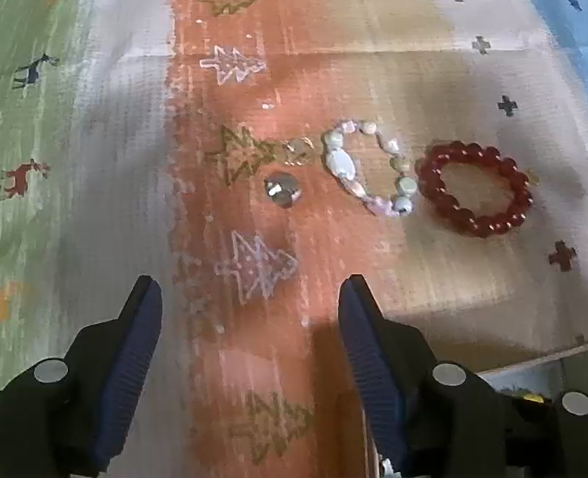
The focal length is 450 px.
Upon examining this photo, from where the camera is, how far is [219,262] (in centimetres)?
22.9

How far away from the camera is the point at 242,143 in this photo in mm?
255

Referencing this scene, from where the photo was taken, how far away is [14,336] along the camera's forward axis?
0.676ft

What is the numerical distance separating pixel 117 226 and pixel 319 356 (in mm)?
126

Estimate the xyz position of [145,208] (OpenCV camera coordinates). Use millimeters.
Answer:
(-80, -16, 237)

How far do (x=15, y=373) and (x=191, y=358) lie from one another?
97mm

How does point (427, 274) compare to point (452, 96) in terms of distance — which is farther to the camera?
point (452, 96)

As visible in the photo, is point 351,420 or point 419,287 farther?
point 419,287

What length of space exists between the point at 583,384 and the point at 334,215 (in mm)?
179

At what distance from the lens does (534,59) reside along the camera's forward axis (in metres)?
0.302

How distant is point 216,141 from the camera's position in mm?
255

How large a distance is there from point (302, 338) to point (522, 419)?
15.3cm

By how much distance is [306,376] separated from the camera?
218 millimetres

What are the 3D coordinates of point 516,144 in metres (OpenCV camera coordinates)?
(0.152, -0.059, 0.276)

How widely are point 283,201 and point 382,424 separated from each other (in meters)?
0.173

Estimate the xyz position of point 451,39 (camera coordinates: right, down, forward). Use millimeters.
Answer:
(121, -144, 301)

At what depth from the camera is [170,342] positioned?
0.699ft

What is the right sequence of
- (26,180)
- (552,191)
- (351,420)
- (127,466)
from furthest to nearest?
(552,191) → (26,180) → (351,420) → (127,466)

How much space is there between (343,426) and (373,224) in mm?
109

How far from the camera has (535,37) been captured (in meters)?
0.310

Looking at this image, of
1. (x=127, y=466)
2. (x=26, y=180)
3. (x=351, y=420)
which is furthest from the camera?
(x=26, y=180)

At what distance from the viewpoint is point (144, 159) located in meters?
0.246

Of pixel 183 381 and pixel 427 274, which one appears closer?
pixel 183 381
